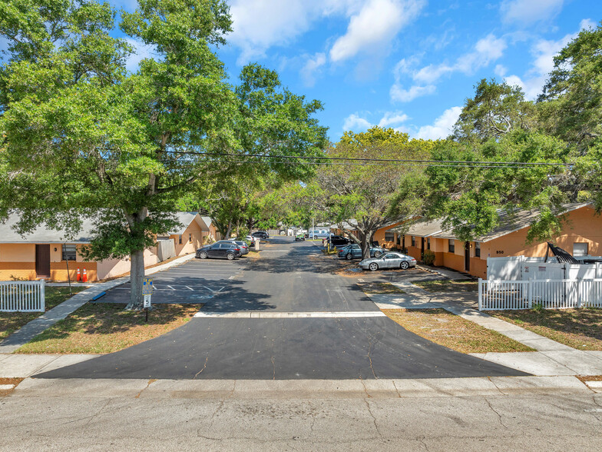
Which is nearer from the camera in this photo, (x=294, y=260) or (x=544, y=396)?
(x=544, y=396)

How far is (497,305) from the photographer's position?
14.0 metres

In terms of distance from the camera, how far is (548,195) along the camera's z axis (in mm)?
13348

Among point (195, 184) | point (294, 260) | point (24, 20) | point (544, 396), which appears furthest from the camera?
point (294, 260)

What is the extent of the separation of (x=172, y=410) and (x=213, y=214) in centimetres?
3751

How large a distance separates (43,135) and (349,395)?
9.84m

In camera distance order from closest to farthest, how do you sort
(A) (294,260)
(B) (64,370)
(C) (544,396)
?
(C) (544,396)
(B) (64,370)
(A) (294,260)

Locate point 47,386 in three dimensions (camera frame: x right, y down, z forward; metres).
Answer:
(-5.60, 3.54, 7.54)

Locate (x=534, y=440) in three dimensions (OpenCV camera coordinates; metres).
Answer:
(3.72, 3.41, 5.43)

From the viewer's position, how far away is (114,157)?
35.1 feet

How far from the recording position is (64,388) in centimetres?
743

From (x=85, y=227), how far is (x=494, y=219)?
896 inches

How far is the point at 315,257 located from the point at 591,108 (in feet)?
85.2

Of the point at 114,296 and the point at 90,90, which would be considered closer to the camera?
the point at 90,90

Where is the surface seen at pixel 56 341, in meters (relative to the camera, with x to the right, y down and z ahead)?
(-7.43, 3.51, 10.34)

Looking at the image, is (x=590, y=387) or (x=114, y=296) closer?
(x=590, y=387)

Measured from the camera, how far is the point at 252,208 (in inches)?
1588

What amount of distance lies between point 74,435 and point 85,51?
11.5 metres

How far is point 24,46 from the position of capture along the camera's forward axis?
36.4 feet

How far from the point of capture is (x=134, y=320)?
495 inches

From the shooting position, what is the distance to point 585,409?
6.47 meters

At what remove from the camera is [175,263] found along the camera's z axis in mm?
28738

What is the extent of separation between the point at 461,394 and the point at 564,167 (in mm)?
10722
